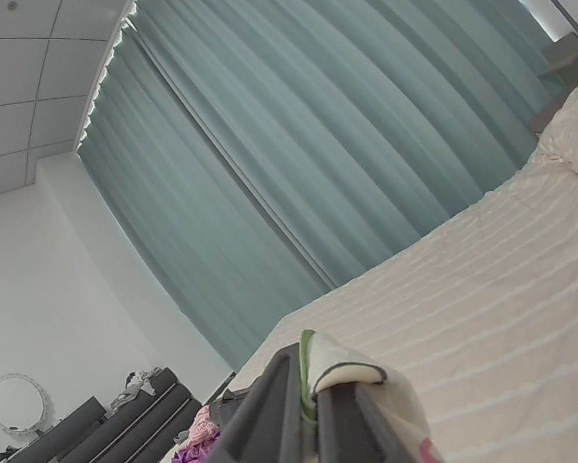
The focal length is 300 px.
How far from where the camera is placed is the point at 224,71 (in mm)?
1648

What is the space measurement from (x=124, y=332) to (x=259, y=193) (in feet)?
6.58

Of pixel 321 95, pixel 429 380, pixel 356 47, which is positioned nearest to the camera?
pixel 429 380

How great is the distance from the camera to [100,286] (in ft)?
8.32

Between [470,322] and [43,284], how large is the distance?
3.25 m

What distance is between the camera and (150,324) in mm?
2541

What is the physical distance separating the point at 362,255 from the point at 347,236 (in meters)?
0.14

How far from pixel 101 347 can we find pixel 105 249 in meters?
0.91

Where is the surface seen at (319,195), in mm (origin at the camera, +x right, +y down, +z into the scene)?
(174, -201, 1682)

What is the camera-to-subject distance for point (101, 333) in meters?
2.53

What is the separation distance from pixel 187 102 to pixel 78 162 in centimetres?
184.1

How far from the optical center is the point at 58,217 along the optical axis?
2542mm

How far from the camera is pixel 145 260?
2.79 metres

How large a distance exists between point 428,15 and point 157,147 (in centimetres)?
201.6

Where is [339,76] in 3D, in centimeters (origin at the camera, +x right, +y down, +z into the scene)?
(25.3, -77.7, 136.8)

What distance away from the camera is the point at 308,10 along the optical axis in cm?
128.9

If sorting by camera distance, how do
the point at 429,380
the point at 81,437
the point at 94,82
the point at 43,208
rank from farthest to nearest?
the point at 43,208 > the point at 94,82 > the point at 81,437 > the point at 429,380

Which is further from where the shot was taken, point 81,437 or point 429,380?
point 81,437

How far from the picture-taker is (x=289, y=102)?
1544 millimetres

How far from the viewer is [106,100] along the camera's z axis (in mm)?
2286

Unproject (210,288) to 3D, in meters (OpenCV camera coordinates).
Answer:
(-0.659, 0.487, 2.486)

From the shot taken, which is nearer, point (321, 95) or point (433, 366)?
point (433, 366)

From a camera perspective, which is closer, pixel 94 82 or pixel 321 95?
pixel 321 95
